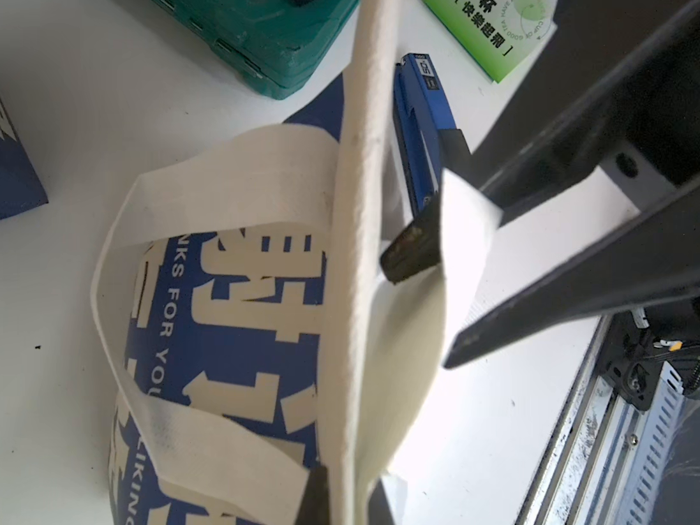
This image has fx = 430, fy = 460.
Operator: From where the camera stands, is the spot at pixel (346, 148) or the spot at pixel (34, 301) closer?
Robot: The spot at pixel (346, 148).
Operator: Between the spot at pixel (524, 414) and the spot at pixel (330, 508), what's the distance?
Robot: 368 millimeters.
Operator: What's the distance from my viewpoint to the spot at pixel (621, 235)?
Robot: 93 millimeters.
